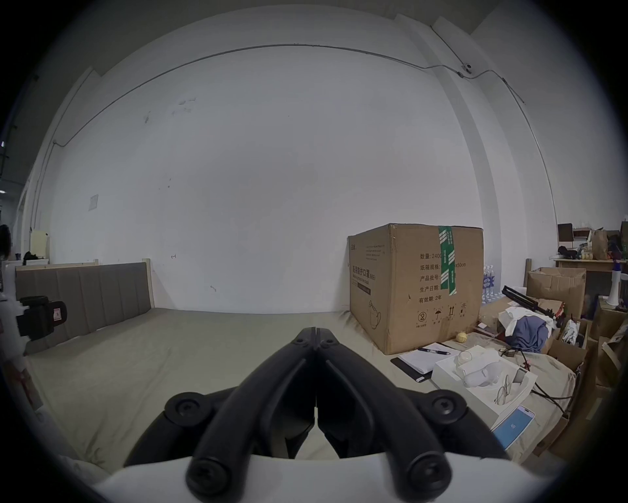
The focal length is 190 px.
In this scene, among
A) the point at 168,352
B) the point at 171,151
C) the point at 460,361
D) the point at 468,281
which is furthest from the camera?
the point at 171,151

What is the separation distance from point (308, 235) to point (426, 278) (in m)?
0.765

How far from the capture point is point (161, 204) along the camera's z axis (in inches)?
43.36

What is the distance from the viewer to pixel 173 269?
111.3 cm

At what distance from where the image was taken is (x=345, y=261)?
1211 millimetres

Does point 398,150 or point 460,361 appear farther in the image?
point 398,150

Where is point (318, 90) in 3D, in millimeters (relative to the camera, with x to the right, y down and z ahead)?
(40, -1375, 1196)

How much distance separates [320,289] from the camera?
1196 millimetres

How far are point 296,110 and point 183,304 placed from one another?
170.7 cm

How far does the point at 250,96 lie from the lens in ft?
3.795

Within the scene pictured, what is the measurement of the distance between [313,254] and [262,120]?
1.101 metres

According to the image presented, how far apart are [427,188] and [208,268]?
5.762 feet

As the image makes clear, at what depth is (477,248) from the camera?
2.073ft

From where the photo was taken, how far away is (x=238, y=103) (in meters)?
1.150

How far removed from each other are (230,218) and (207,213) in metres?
0.183

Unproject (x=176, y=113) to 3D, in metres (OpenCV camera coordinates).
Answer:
(-1.294, -1.300, 1.100)

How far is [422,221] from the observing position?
1.253m

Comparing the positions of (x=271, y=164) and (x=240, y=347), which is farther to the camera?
(x=271, y=164)

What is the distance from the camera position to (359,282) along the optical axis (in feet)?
3.240

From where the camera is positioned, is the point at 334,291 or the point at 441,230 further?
the point at 334,291

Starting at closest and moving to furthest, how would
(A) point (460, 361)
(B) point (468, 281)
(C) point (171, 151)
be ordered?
(A) point (460, 361)
(B) point (468, 281)
(C) point (171, 151)

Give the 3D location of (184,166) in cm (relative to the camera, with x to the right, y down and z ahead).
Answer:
(-99.8, -66.3, 112.0)

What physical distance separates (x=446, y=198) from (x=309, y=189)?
1156 mm
